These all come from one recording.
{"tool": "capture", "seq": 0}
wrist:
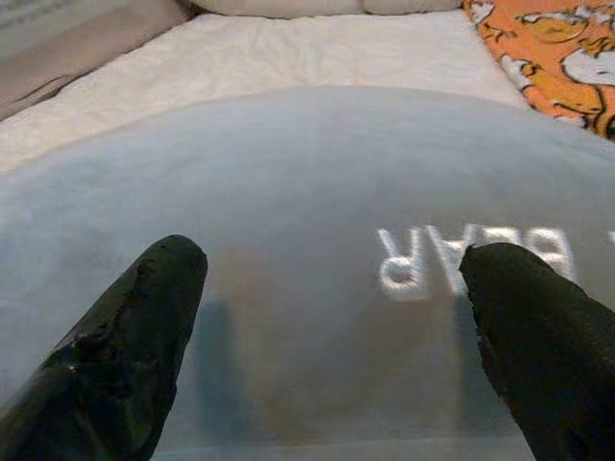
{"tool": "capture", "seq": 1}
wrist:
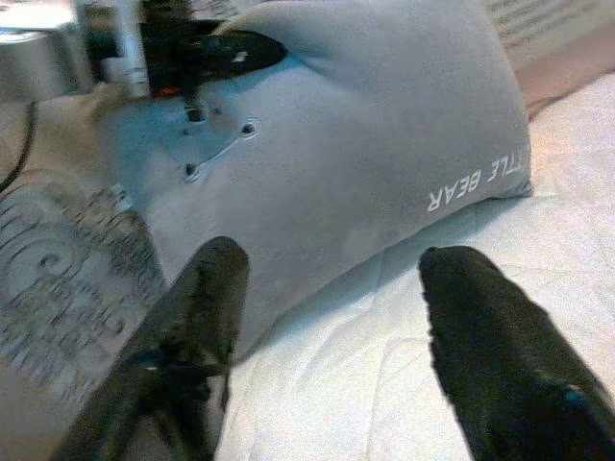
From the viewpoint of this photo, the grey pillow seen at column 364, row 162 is 32.5 cm away.
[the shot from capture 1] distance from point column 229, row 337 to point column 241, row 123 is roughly 24.5 cm
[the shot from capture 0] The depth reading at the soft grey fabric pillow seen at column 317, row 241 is 12.5 cm.
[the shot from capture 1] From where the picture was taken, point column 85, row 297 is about 36.5 cm away.
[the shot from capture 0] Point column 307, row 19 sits 94.8 cm from the camera.
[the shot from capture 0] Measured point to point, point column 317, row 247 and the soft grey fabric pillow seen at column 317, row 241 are 0.2 cm apart.
